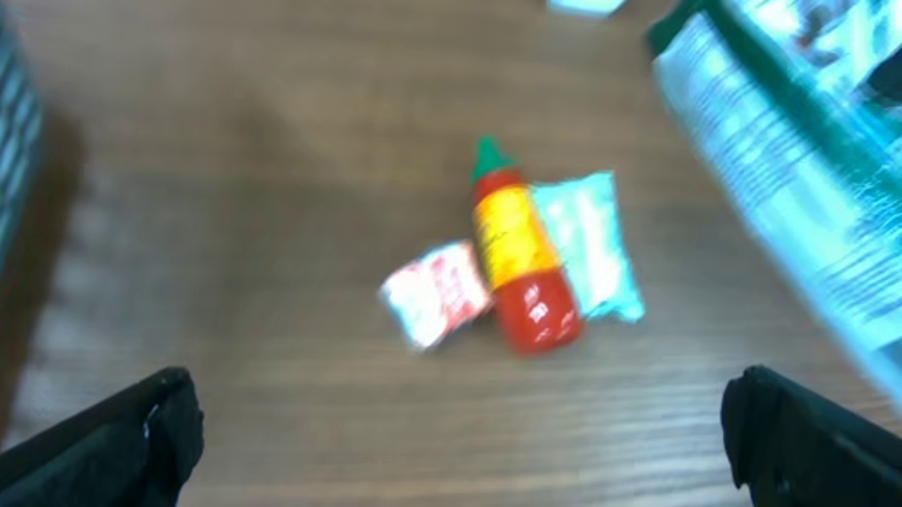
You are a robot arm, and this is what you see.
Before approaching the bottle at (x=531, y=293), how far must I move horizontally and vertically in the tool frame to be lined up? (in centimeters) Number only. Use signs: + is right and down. [+4.4, +16.0]
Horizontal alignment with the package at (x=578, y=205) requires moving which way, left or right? right
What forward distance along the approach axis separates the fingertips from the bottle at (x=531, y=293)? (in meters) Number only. 0.253
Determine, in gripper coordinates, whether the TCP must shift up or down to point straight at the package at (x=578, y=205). down
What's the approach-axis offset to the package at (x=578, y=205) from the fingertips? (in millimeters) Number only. 341
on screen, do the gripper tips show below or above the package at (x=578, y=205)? below
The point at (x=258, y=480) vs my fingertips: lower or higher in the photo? lower
